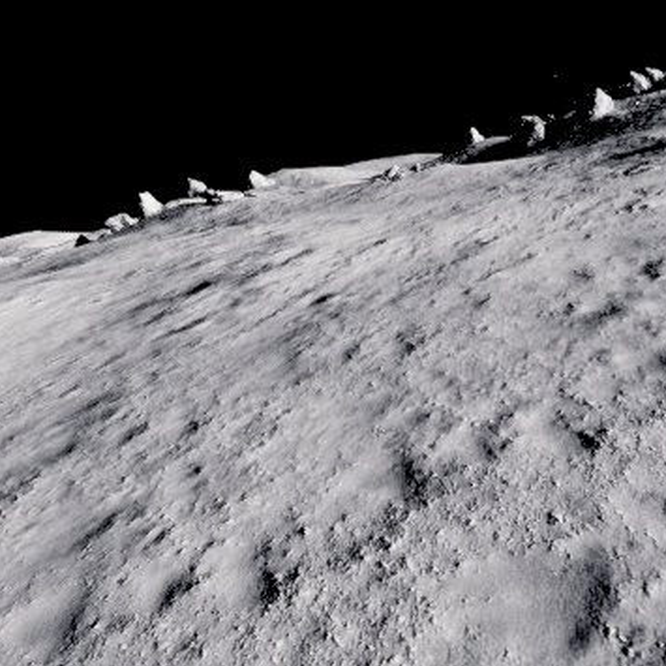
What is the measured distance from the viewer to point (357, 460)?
7.87 meters

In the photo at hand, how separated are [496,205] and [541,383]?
14102 mm

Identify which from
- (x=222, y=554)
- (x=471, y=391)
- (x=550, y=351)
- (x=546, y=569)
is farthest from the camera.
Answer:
(x=550, y=351)

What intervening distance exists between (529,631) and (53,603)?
5012 millimetres

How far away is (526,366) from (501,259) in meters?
5.87

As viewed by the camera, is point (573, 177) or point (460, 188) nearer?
point (573, 177)

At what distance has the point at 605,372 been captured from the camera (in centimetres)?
872

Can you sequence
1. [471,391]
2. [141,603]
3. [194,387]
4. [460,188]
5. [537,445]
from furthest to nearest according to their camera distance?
[460,188] → [194,387] → [471,391] → [537,445] → [141,603]

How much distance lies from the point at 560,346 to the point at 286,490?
5.08 m

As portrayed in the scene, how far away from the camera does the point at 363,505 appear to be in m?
6.98

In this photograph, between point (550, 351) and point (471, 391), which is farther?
point (550, 351)

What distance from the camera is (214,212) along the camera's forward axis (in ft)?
142

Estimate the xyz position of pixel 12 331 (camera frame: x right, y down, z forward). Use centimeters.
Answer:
(-905, -3, 1641)

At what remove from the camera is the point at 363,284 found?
15.3 m

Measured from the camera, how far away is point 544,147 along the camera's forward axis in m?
62.8

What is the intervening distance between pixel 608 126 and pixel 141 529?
6183cm

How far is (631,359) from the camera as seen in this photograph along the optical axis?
891 centimetres

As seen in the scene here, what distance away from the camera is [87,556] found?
7050mm

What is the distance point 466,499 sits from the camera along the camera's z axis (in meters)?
6.73

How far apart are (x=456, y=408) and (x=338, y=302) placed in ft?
20.0

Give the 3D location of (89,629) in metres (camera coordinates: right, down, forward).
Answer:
(-2.54, 3.09, 5.93)

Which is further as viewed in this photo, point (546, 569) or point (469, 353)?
point (469, 353)

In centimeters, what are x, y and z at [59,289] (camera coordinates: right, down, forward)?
(-923, -142, 1976)
